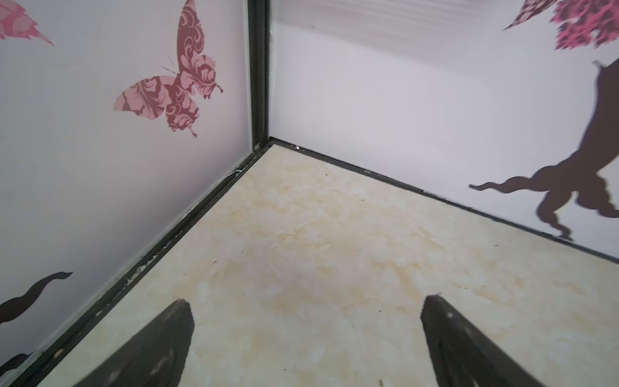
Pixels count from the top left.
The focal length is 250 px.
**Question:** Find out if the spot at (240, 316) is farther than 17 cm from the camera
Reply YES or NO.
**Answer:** YES

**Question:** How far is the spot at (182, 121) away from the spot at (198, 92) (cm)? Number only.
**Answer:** 5

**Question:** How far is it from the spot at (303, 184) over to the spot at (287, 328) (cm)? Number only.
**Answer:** 24

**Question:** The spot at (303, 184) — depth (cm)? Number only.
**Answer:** 48

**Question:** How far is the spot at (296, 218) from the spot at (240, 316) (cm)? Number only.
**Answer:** 16

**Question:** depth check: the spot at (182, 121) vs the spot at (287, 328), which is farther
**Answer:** spot at (182, 121)

